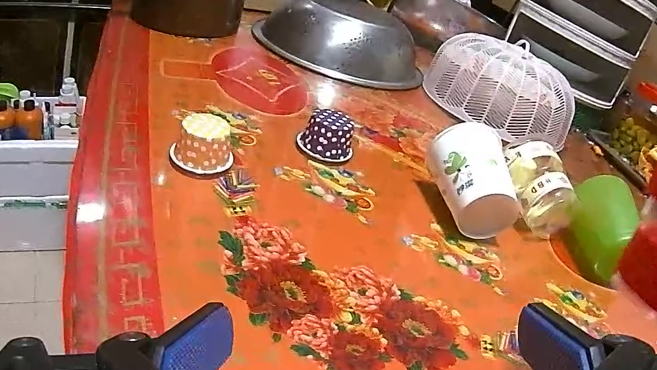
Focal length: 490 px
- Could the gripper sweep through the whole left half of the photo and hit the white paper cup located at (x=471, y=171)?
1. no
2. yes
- 1
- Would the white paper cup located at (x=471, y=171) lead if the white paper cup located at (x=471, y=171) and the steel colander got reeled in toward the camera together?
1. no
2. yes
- 2
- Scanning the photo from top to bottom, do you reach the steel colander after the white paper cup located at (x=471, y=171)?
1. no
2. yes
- 1
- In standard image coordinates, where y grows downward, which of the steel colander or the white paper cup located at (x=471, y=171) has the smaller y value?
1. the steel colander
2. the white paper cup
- 1
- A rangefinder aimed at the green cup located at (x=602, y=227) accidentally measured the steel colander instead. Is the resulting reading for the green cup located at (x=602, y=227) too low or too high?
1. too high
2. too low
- 1
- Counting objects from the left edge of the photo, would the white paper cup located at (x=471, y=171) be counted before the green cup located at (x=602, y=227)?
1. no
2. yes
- 2
